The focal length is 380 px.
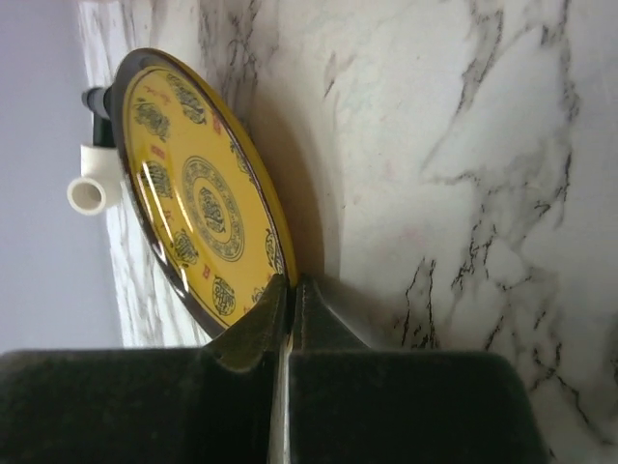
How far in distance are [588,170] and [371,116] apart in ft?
0.191

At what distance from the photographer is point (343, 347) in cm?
7.9

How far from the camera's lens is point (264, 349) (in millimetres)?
78

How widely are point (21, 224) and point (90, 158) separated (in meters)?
0.254

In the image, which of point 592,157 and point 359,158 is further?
point 359,158

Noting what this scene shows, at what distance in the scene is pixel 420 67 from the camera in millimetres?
96

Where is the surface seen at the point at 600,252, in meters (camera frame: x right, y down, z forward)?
(0.056, 0.004, 0.073)

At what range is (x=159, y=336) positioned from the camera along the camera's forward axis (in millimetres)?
388

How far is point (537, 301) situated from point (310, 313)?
54mm

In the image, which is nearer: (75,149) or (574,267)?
(574,267)

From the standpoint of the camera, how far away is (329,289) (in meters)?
0.144

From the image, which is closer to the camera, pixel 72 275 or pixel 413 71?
pixel 413 71

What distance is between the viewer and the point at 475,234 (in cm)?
9.3

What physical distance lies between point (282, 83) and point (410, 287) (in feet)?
0.292

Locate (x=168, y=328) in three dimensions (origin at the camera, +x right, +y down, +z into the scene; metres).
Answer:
(-0.133, 0.088, 0.352)

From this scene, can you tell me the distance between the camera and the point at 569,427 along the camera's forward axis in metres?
0.084

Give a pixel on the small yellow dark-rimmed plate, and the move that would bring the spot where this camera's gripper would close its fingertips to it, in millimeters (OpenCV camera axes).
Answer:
[198, 198], offset (-51, -37, 41)

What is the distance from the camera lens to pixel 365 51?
109 millimetres
